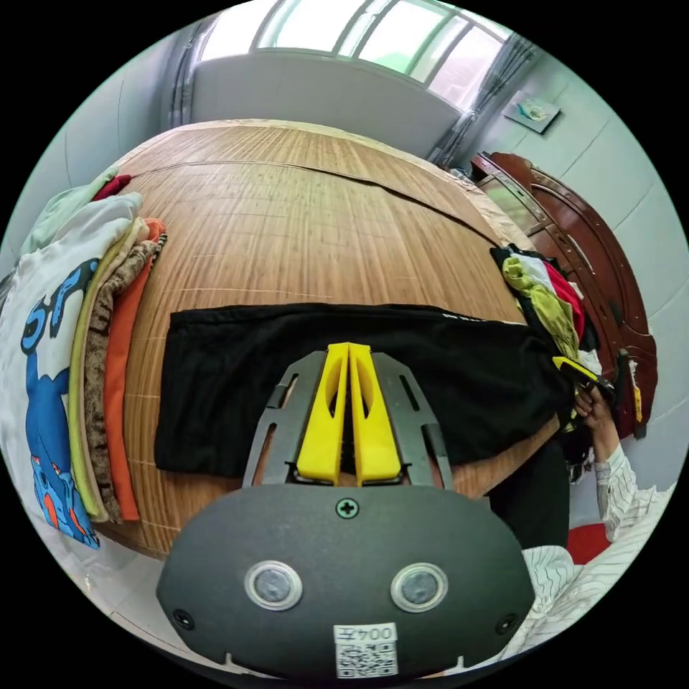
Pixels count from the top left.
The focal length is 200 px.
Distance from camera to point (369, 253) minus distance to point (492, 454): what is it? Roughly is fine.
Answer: Point (369, 253) is 11 cm farther back.
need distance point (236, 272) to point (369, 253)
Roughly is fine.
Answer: Roughly 27 cm in a straight line.
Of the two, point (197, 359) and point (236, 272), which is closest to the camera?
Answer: Closer: point (197, 359)
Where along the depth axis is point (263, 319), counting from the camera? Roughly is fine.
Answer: Depth: 26 cm.
